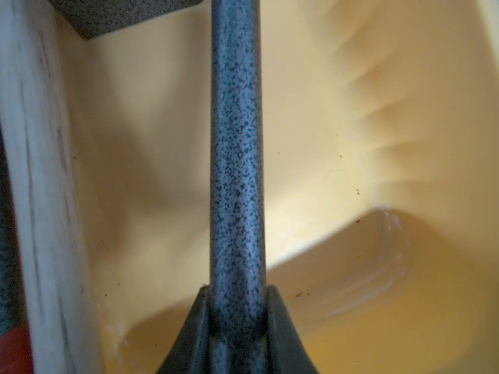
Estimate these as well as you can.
Input: In the wrist-mounted camera's frame, is an up or a down shift needed to point at the wooden handle at (18, 21)?
Output: Up
